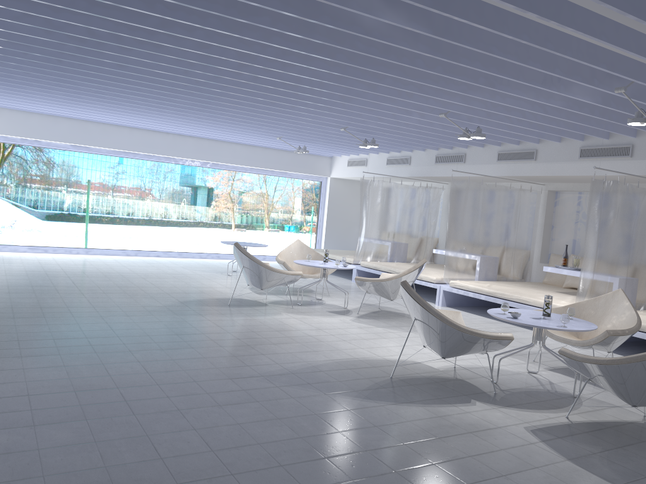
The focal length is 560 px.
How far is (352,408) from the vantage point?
3.54 metres

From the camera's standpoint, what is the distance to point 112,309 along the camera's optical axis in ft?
19.1

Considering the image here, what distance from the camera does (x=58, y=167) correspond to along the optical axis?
11.5 meters

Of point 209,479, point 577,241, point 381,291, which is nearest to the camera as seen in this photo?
point 209,479

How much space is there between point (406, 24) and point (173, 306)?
13.4ft

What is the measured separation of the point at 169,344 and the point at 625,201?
17.4 feet

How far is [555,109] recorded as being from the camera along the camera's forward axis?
19.7 ft

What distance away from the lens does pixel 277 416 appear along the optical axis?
3284 mm

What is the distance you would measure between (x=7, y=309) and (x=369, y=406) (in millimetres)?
3831

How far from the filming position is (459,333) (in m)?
3.97

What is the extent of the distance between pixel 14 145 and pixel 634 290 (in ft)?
36.4

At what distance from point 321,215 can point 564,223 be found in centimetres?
562

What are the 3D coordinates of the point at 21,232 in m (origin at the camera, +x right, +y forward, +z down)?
(-6.09, 11.31, -0.20)

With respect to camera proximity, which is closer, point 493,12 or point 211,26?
point 493,12

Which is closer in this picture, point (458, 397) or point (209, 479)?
point (209, 479)

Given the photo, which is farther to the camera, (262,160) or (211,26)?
(262,160)

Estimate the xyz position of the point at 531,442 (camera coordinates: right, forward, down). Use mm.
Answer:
(1209, 3245, 1165)

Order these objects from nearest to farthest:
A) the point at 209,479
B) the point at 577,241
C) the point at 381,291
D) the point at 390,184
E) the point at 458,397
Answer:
the point at 209,479 → the point at 458,397 → the point at 381,291 → the point at 577,241 → the point at 390,184

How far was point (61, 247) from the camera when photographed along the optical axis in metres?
10.2

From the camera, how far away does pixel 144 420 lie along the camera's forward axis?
305 cm

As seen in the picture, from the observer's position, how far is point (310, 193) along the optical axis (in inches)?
576

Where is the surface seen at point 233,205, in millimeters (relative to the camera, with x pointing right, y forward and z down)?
(-2181, 13571, -880)

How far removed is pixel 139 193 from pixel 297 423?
403 inches
